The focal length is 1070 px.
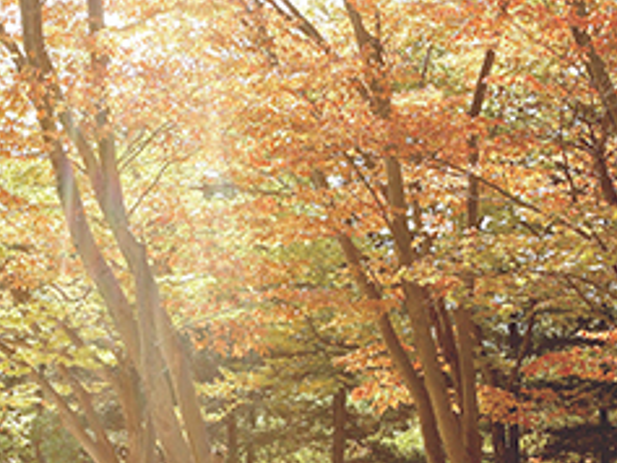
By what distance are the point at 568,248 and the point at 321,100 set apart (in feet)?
12.3

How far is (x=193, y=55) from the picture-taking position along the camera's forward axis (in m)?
10.2

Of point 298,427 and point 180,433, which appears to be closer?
point 180,433

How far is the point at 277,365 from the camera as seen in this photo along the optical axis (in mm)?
21548

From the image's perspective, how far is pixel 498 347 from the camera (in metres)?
25.1

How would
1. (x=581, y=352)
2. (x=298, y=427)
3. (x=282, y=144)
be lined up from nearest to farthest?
1. (x=581, y=352)
2. (x=282, y=144)
3. (x=298, y=427)

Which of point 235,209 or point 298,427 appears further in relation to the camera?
point 298,427

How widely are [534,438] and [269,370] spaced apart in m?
7.21

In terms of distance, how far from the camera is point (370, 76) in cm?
1049

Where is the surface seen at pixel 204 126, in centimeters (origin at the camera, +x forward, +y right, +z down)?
(1009, -99, -99)

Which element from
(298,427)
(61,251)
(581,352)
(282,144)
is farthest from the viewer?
(298,427)

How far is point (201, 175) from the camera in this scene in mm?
13654

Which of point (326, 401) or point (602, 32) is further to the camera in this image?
point (326, 401)

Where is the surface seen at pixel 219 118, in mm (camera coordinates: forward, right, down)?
(10055, -838, -1061)

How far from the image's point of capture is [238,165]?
37.6ft

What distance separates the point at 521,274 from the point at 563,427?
16389 mm

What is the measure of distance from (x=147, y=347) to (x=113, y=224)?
1.04 meters

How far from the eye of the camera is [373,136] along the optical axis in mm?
9601

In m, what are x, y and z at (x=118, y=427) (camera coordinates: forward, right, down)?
(25.87, -4.67, 4.85)

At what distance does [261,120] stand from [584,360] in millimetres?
3608

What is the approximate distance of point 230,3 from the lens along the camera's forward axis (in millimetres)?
10598

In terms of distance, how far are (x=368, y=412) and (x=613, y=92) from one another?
721 inches

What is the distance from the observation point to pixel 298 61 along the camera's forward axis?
1026cm
